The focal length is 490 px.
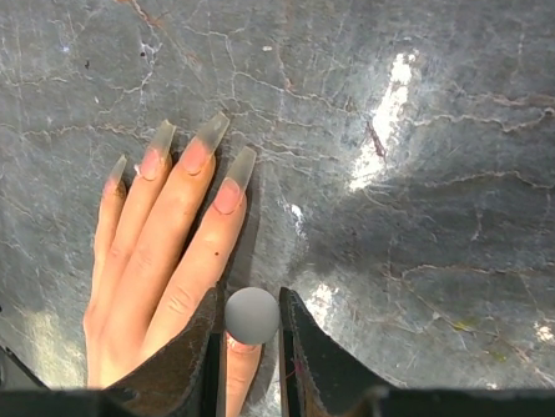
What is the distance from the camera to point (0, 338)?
1.226ft

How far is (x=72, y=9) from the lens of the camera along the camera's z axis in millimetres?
182

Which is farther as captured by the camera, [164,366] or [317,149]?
[317,149]

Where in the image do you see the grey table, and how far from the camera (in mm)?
[464, 181], 122 mm

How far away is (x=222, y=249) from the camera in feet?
0.54

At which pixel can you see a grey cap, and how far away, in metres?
(253, 312), 0.130 metres

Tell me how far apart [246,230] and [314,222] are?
2.9 cm

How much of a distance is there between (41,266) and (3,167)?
0.06m

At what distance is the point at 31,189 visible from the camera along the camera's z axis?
251 millimetres

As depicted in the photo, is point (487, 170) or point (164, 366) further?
point (487, 170)

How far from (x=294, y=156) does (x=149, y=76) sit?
0.06m

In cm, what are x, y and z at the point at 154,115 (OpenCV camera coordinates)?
(-4.5, -3.4, 17.7)

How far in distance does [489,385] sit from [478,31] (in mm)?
95

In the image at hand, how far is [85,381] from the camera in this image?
1.005ft

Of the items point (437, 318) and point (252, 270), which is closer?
point (437, 318)

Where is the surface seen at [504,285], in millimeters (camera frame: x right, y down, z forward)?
(58, 20, 125)

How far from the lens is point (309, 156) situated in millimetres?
145

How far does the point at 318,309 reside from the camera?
6.50 inches

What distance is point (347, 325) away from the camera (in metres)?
0.16
